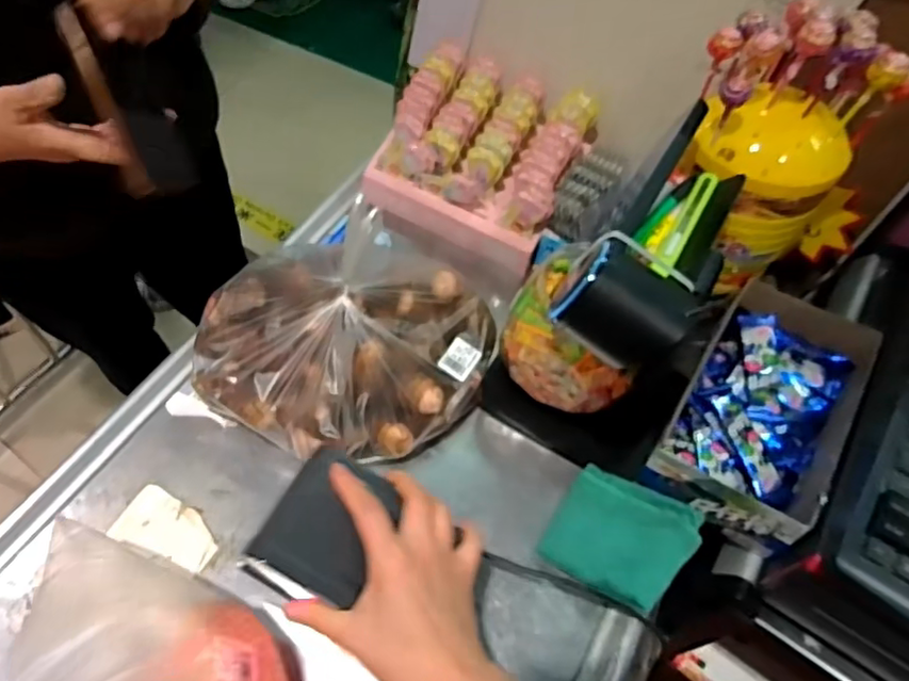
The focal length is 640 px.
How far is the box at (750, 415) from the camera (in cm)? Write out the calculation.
Endpoints: (821, 309), (721, 526)
True span ≈ 22.8 cm
Span in pixels = √((821 - 721)² + (526 - 309)²) = 239 px
Depth = focal length · true span / span in pixels = 640 · 22.8 / 239 = 61.1 cm
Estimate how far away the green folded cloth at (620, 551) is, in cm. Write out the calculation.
Endpoints: (558, 504), (681, 570)
True span ≈ 12.5 cm
Span in pixels = √((681 - 558)² + (570 - 504)²) = 140 px
Depth = focal length · true span / span in pixels = 640 · 12.5 / 140 = 57.1 cm
